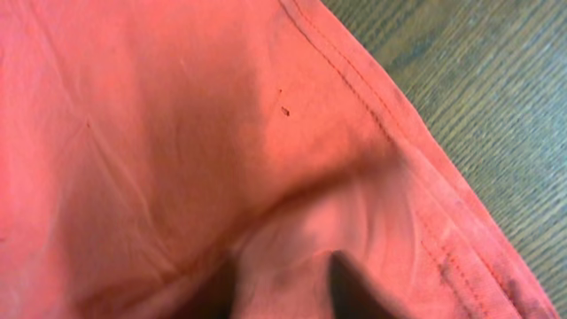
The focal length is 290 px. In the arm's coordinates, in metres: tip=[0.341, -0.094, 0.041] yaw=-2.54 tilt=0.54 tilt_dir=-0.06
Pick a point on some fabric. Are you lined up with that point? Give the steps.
Fabric: pixel (215, 136)
Spot straight below the gripper: (323, 221)
Error right in the image ~ -0.064 m
Error up in the image ~ 0.040 m
Image right, in the arm's axes = (cos(yaw), sin(yaw)) = (cos(-2.54), sin(-2.54)) = (-0.824, -0.566)
Image up, in the arm's axes = (-sin(yaw), cos(yaw)) = (0.566, -0.824)
Move = error right * image right + error up * image up = -0.064 * (-0.824, -0.566) + 0.040 * (0.566, -0.824) = (0.075, 0.003) m
New position = tip + move = (0.341, -0.094) + (0.075, 0.003) = (0.416, -0.091) m
Length of the move = sqrt(0.075**2 + 0.003**2) = 0.075 m
Lined up (within 0.02 m)? 0.075 >= 0.02, so no
